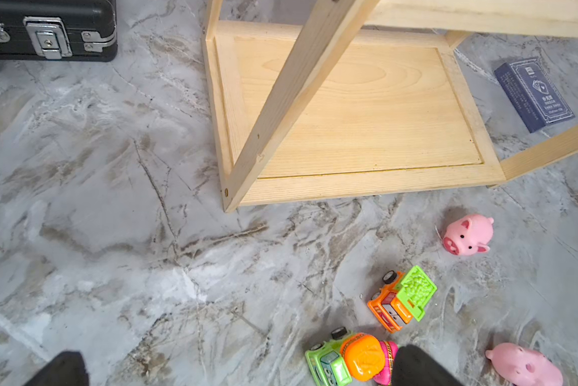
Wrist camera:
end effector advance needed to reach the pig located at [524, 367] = 12 cm
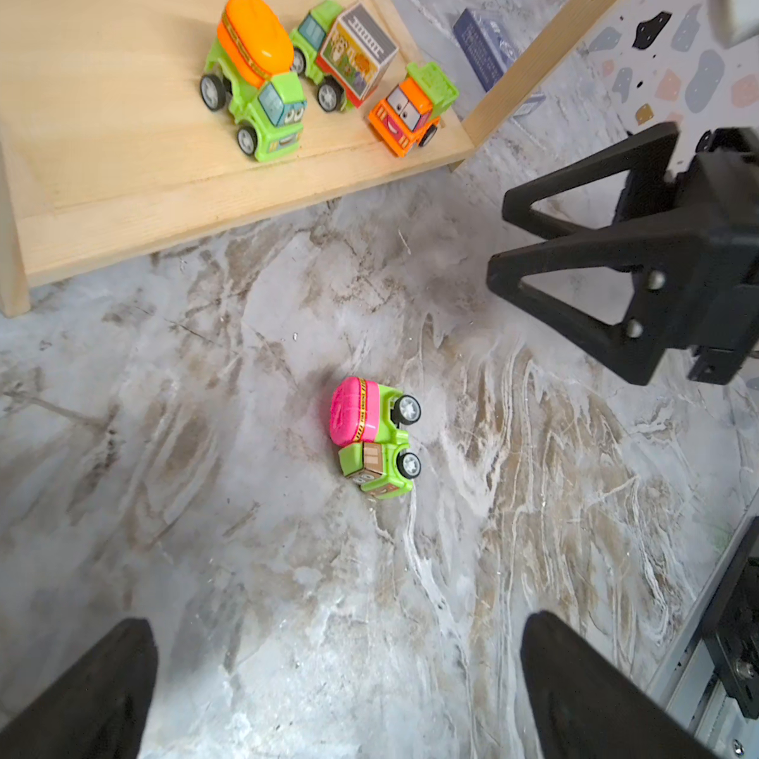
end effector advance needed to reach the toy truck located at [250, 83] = 16 cm
